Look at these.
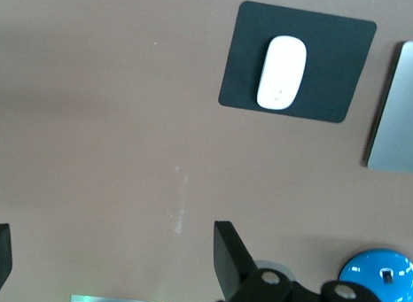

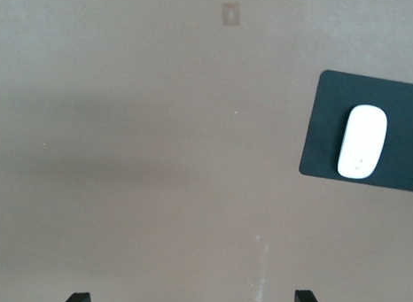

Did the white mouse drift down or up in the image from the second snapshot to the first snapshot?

up

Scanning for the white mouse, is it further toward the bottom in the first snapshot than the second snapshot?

no

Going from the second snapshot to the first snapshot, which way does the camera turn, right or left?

right

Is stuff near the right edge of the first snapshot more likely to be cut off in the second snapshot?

yes

